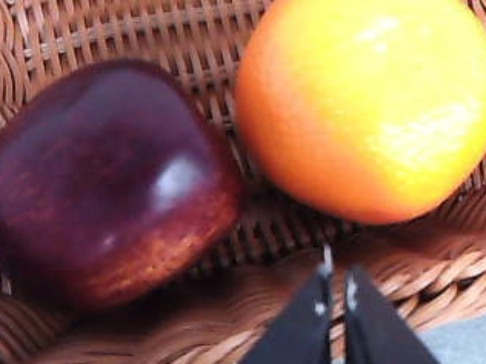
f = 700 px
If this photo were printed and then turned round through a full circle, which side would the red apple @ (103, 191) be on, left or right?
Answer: left
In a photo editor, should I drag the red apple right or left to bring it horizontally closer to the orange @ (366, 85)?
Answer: right
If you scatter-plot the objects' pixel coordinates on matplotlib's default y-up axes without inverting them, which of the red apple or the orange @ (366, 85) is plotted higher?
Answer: the red apple
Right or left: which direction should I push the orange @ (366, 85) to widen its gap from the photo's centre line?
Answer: right
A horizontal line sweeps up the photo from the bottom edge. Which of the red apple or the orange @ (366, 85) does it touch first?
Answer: the red apple
